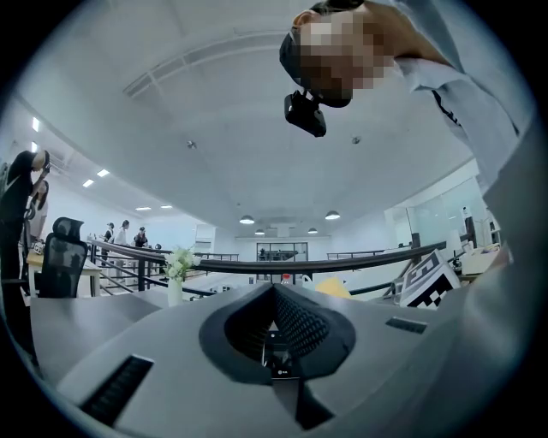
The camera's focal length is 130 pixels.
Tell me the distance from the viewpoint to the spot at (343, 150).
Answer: 267cm or so.
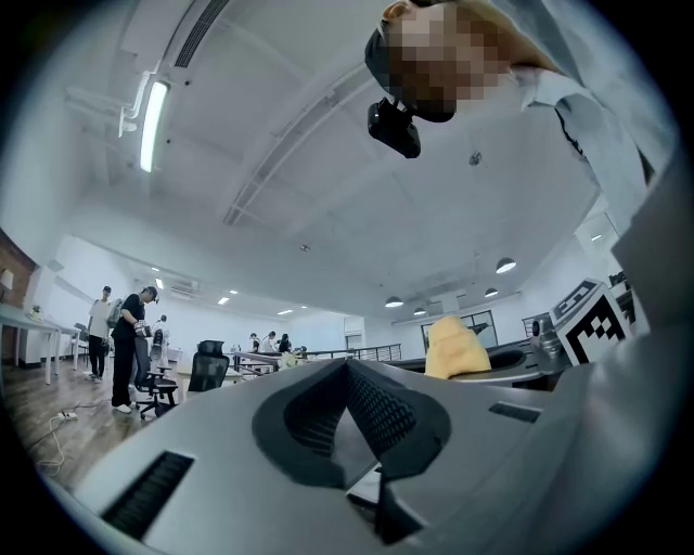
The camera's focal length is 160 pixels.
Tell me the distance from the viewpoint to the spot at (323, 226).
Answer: 333cm or so.
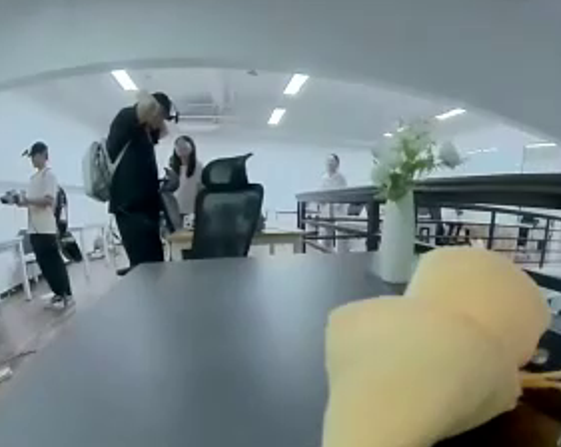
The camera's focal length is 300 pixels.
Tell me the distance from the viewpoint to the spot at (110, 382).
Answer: 28cm or so.
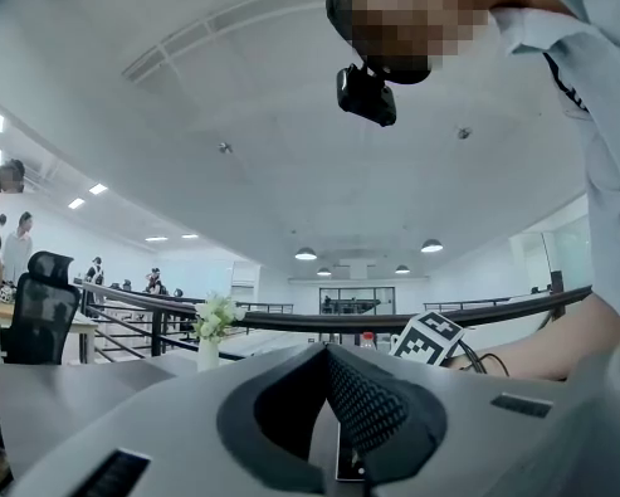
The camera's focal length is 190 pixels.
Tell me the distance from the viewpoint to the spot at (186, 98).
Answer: 197cm or so.
